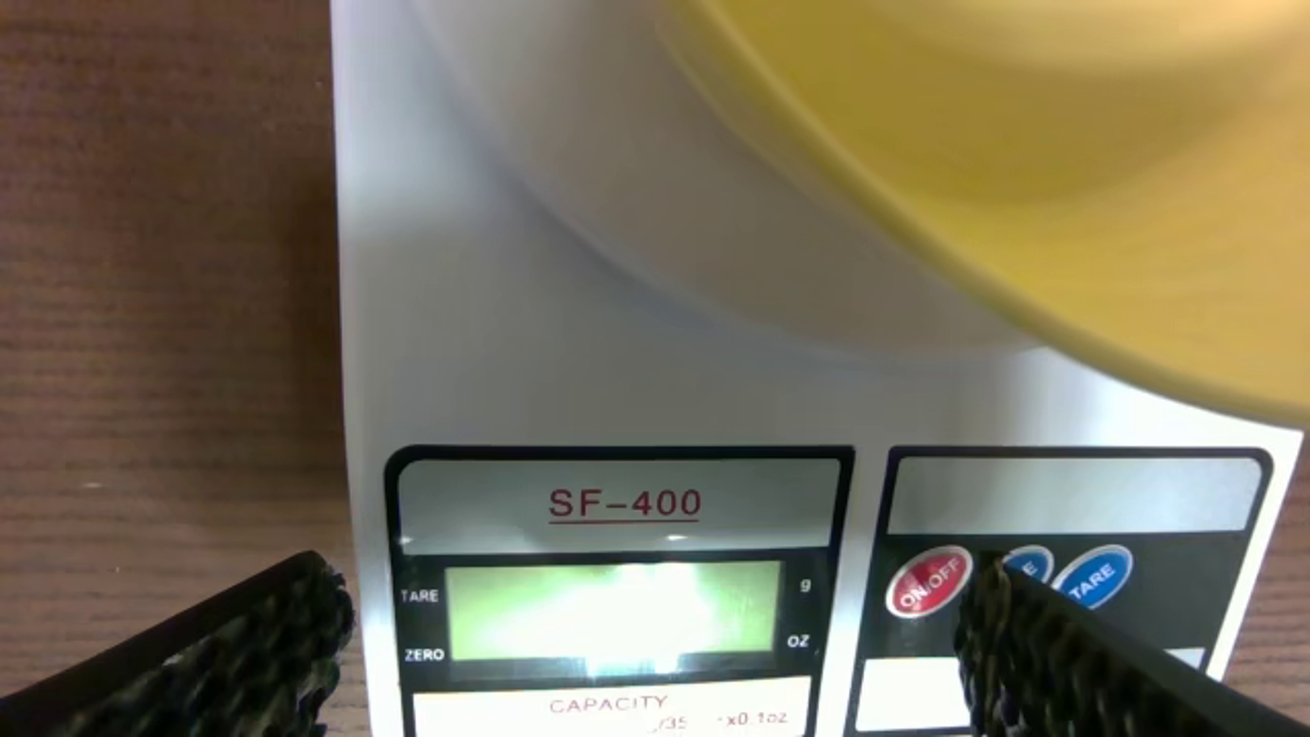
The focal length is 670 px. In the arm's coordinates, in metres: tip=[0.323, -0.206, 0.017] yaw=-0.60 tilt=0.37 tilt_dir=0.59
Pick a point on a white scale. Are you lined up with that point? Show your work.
White scale: at (684, 504)
Where the gripper would land: (648, 584)
Error right in the picture ≈ 0.005 m
Error up in the picture ≈ 0.012 m
Picture right, in the arm's axes = (cos(yaw), sin(yaw)) = (cos(-0.60), sin(-0.60)) = (0.825, -0.565)
Picture up, in the arm's axes = (-sin(yaw), cos(yaw)) = (0.565, 0.825)
Move = error right × picture right + error up × picture up = 0.005 × (0.825, -0.565) + 0.012 × (0.565, 0.825) = (0.011, 0.007) m
New position = tip + move = (0.323, -0.206) + (0.011, 0.007) = (0.334, -0.199) m
Distance to move = √(0.011² + 0.007²) = 0.013 m
Lined up (within 0.02 m)? 0.013 < 0.02, so yes
